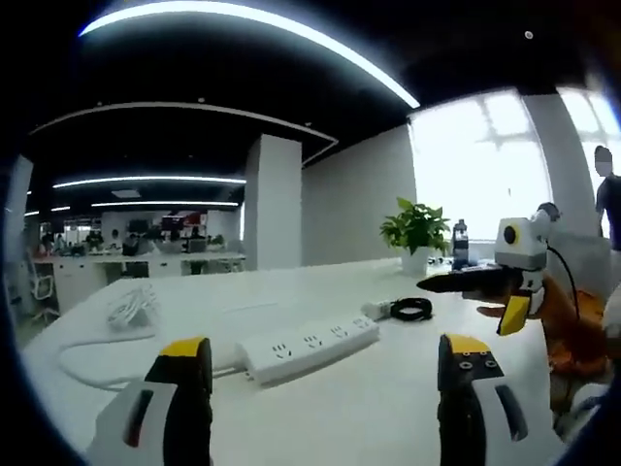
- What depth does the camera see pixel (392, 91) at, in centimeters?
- 190.7 centimeters
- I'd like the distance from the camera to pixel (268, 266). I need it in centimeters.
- 284.5 centimeters
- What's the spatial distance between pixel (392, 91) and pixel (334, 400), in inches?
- 110.7 inches
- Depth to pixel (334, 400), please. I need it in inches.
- 6.2 inches
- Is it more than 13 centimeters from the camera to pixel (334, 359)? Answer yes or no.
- yes
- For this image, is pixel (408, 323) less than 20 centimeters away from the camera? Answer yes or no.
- no
